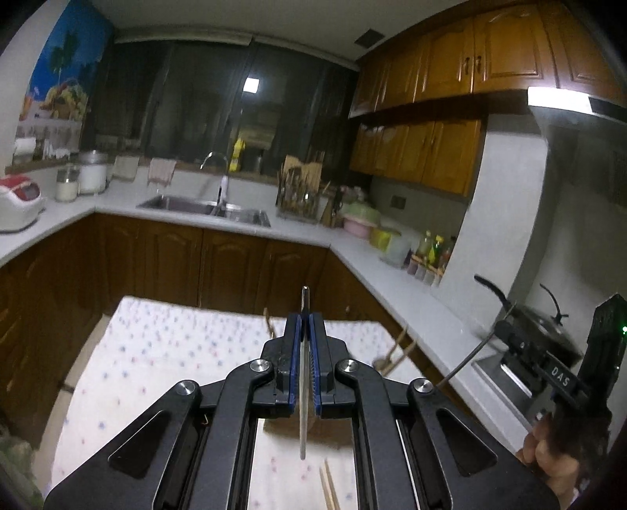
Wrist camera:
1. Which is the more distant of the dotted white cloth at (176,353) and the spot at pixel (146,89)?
spot at pixel (146,89)
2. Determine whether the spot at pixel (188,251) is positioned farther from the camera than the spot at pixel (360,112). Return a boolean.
False
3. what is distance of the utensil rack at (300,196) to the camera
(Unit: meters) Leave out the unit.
1.61
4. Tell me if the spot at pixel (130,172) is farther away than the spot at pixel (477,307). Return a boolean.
True
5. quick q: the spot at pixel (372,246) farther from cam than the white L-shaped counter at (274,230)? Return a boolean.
True
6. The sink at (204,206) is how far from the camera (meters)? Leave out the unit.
1.52
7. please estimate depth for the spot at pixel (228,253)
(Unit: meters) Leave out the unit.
1.28
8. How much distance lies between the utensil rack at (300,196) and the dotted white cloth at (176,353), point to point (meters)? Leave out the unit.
1.36
